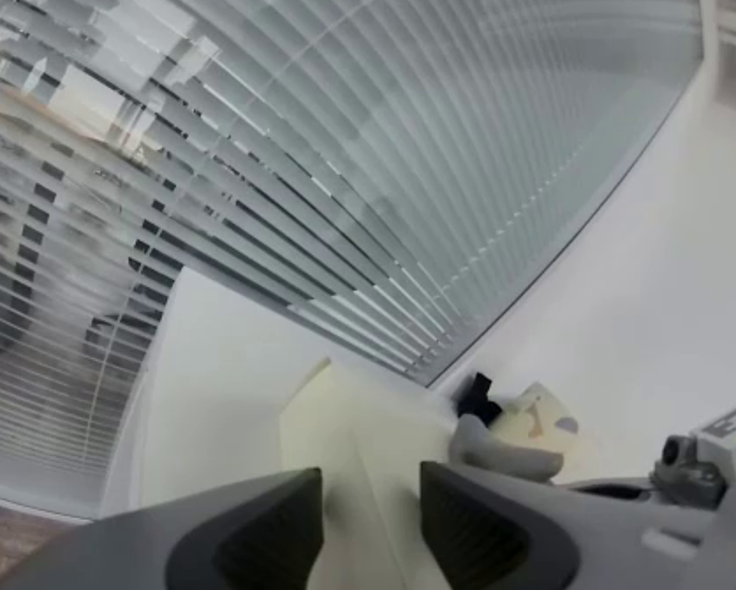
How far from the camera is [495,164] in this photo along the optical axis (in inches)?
14.05

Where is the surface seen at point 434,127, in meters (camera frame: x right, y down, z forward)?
(0.077, -0.200, 0.295)

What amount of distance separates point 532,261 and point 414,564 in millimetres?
590

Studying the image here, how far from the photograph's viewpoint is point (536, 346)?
0.641 metres

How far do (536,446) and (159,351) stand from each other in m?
0.621

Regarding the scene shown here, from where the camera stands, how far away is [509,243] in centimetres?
46.3

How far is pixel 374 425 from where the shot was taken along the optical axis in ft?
0.354

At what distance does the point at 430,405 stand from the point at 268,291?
1.106 ft

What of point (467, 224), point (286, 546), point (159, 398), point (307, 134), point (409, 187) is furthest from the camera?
point (467, 224)

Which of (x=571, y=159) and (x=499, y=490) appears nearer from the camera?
(x=499, y=490)

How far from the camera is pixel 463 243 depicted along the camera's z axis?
0.415 m

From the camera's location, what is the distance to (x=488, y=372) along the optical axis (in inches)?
24.08

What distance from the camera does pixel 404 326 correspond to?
45.9 cm

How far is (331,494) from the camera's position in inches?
3.49

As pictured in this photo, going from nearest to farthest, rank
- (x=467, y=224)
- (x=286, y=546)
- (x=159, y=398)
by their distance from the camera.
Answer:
(x=286, y=546)
(x=159, y=398)
(x=467, y=224)

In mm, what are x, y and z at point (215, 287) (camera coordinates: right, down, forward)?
(-145, -10, 234)

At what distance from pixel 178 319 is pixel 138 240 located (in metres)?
0.134

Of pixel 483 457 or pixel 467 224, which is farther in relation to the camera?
pixel 467 224

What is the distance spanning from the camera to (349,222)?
31.8cm

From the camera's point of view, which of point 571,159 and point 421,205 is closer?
point 421,205

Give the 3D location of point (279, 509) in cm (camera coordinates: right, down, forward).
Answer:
(-2.4, 5.6, 5.4)

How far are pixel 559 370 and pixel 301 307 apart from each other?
2.109 ft

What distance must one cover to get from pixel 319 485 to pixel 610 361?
0.752 meters
